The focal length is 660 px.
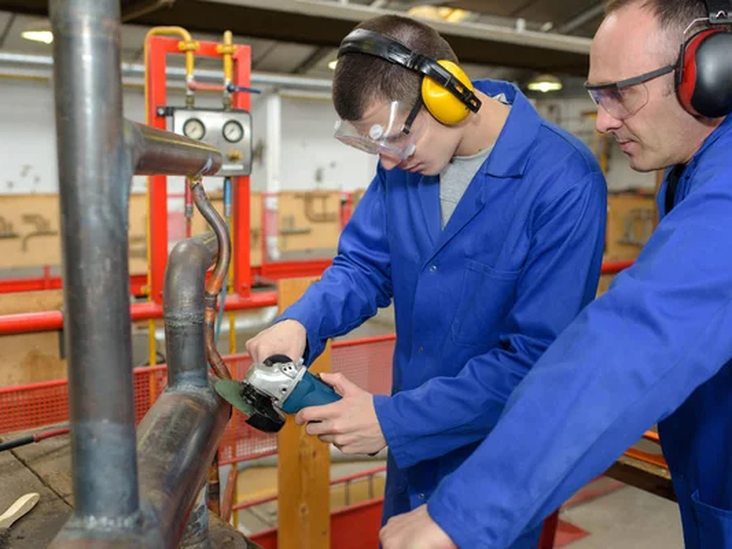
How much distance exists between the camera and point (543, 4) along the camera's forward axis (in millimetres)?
6286

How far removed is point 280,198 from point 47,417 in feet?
19.0

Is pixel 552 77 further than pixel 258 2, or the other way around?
pixel 552 77

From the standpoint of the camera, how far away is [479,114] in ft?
5.27

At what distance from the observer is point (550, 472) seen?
80 cm

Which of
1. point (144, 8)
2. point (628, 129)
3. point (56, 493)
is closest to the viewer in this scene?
point (628, 129)

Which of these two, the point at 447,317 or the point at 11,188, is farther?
the point at 11,188

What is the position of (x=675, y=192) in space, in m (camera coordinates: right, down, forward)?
(0.61, -0.16, 1.29)

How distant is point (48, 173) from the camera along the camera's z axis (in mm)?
9350

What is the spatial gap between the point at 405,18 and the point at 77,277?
1.03m

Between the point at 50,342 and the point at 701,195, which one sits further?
the point at 50,342

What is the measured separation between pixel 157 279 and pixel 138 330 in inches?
88.2

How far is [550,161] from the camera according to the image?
1.50m

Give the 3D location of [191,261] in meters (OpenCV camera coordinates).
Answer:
(-0.33, -0.02, 1.27)

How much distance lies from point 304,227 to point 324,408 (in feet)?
22.6

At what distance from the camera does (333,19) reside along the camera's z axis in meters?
4.89

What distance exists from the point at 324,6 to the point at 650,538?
4045 mm

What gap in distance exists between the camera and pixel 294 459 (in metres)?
2.71

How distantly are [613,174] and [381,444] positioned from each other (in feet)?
36.7

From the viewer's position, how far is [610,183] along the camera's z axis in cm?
1160

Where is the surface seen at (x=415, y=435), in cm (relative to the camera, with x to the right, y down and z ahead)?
(11, 35, 144)

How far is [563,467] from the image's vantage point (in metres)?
0.80

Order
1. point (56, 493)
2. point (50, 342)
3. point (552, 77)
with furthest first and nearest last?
1. point (552, 77)
2. point (50, 342)
3. point (56, 493)
